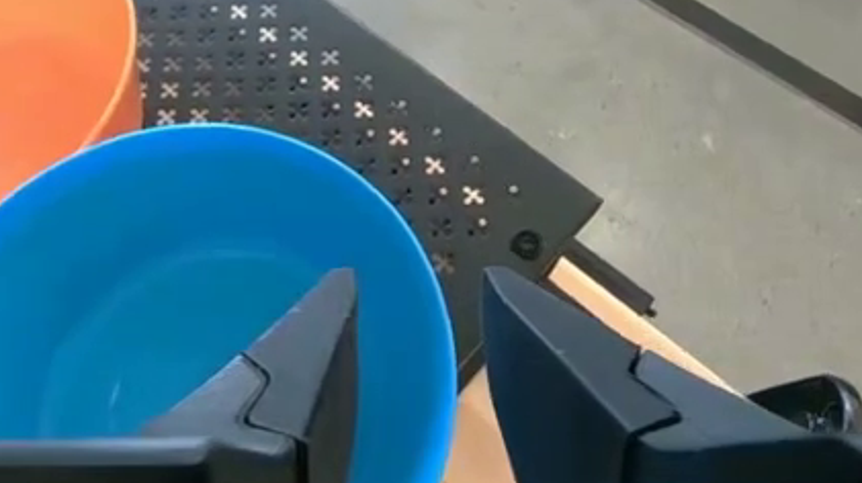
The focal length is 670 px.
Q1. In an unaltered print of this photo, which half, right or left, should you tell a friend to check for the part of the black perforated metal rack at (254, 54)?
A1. left

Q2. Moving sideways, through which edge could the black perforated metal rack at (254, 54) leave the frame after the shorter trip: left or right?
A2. left

